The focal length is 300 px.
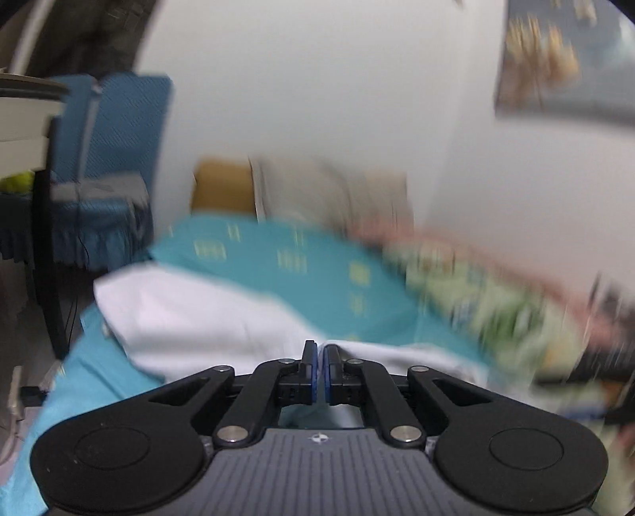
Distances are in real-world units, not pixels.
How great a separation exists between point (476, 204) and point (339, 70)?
0.832 m

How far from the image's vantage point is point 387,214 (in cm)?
111.1

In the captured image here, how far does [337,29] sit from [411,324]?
1.266 metres

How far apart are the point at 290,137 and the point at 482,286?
93.0 cm

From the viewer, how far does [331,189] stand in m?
1.033

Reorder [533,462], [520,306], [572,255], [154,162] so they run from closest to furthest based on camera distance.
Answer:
[533,462], [520,306], [572,255], [154,162]

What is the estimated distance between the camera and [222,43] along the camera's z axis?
0.902 meters

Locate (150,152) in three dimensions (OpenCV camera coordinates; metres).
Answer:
(-0.701, -0.516, 0.991)

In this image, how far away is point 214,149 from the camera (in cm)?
108.6

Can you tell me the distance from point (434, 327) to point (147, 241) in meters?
1.089

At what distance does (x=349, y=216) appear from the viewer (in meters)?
1.058

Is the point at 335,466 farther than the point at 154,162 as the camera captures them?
No

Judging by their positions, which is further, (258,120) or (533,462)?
(258,120)

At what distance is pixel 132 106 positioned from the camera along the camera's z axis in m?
0.885

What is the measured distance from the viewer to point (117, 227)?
748 mm

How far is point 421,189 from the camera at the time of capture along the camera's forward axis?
134.5 cm

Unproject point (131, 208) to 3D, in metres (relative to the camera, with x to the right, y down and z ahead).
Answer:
(-0.595, -0.217, 0.779)

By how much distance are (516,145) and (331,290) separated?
0.984m

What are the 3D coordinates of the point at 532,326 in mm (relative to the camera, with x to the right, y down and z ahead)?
(429, 99, 487)

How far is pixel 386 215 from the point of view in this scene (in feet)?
3.638

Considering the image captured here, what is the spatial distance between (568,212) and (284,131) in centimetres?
110.9

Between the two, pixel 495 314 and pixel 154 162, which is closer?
pixel 495 314

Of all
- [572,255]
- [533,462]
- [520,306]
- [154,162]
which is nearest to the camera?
[533,462]
